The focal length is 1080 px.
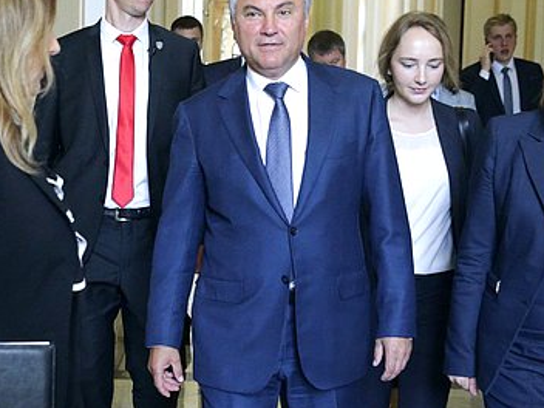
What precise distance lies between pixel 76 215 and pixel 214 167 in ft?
3.12

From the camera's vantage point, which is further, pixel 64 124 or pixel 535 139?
pixel 64 124

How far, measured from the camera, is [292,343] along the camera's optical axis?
2831 millimetres

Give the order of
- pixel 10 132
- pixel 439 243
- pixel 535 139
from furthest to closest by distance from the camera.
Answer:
1. pixel 439 243
2. pixel 535 139
3. pixel 10 132

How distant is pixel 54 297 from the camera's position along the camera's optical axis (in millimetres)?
2063

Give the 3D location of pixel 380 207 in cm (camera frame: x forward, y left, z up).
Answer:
(291, -29, -1)

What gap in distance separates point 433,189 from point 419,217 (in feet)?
0.31

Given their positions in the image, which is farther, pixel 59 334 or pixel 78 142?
pixel 78 142

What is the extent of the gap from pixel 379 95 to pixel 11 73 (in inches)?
47.6

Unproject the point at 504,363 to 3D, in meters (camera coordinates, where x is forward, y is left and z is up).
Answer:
(2.73, -0.58, -0.40)

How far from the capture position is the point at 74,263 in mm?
2106

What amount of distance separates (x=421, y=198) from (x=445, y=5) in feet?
33.6

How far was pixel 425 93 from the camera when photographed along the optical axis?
11.1ft

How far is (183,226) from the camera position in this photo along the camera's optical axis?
9.38 feet

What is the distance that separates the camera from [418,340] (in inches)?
135

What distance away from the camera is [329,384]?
9.28ft

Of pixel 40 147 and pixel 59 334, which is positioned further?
pixel 40 147

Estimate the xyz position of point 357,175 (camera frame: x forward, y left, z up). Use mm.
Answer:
(2882, -225, 76)

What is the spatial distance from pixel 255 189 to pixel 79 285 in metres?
0.72

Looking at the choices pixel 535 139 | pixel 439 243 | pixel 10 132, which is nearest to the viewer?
pixel 10 132

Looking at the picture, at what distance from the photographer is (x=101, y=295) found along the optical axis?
12.0ft

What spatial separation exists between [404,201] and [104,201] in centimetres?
112

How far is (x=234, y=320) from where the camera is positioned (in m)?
2.77
